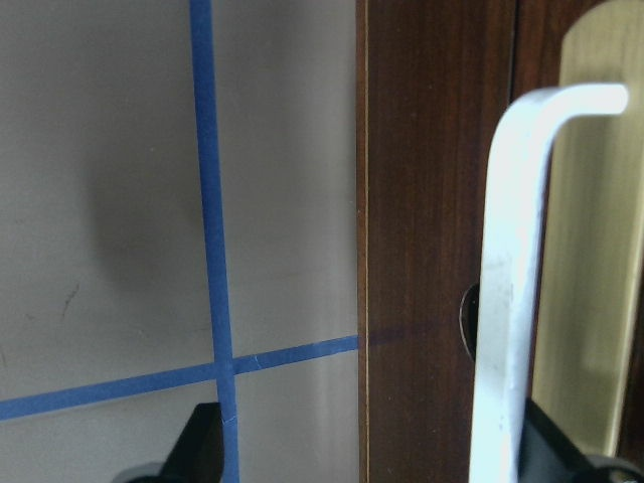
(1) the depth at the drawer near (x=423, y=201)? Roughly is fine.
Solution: about 8 inches
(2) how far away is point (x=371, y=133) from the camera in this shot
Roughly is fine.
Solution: about 10 inches
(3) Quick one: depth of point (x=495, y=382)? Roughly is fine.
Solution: about 5 inches
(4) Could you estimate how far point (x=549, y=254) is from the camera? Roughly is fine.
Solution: about 5 inches
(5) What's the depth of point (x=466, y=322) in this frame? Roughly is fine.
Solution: about 8 inches
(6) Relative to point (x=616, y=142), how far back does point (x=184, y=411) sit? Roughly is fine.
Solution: about 5 inches
